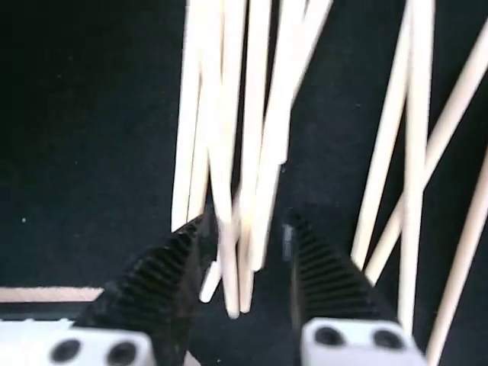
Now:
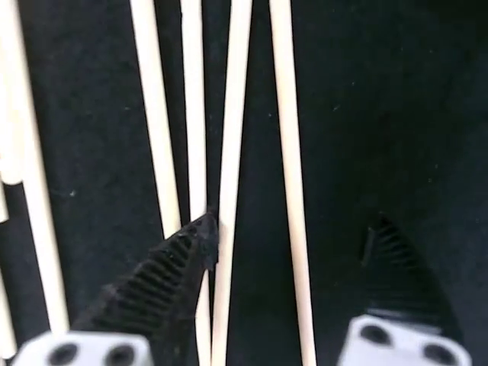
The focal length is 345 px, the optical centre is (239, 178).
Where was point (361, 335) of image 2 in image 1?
on the gripper
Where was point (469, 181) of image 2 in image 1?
out of view
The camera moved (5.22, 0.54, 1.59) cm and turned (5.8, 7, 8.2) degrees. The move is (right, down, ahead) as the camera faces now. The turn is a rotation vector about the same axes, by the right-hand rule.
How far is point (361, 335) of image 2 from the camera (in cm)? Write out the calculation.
Same point in image 1: it moves with the camera, so can't triangulate
Depth by eye ≈ 7.6 cm
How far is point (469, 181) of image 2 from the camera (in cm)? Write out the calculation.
Same point in image 1: out of view, so can't triangulate
Depth by eye ≈ 13.7 cm
